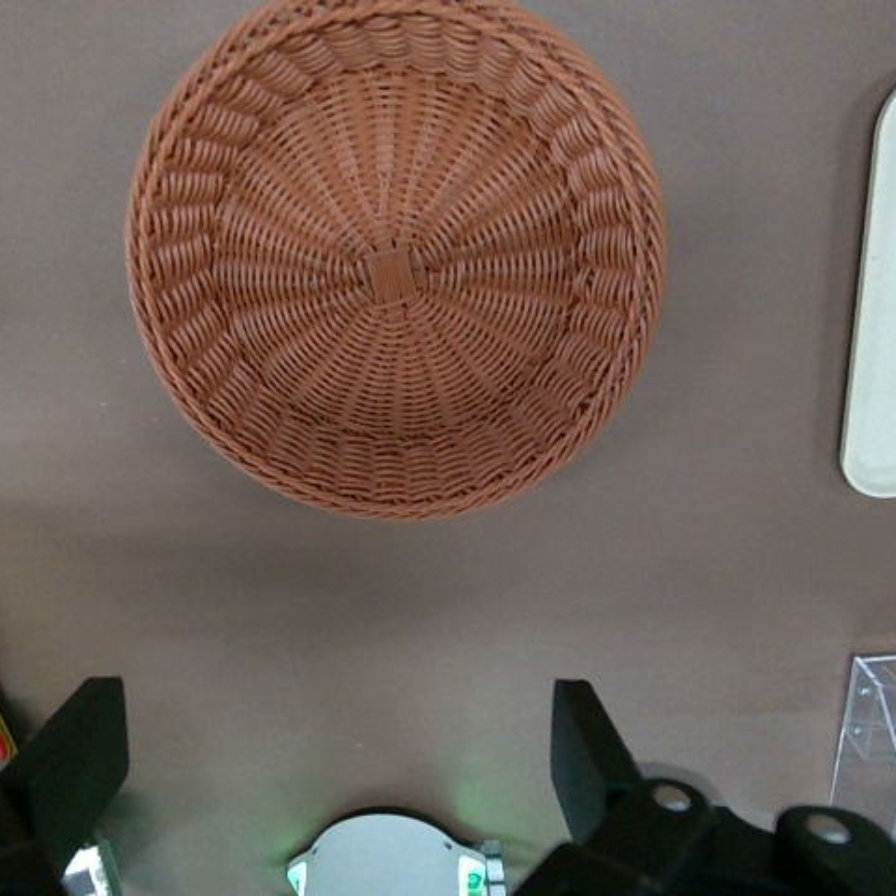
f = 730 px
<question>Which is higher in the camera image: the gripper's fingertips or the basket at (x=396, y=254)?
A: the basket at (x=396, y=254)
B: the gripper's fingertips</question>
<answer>A</answer>
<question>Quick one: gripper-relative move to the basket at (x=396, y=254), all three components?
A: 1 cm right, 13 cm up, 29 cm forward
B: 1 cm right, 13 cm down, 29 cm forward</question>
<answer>A</answer>
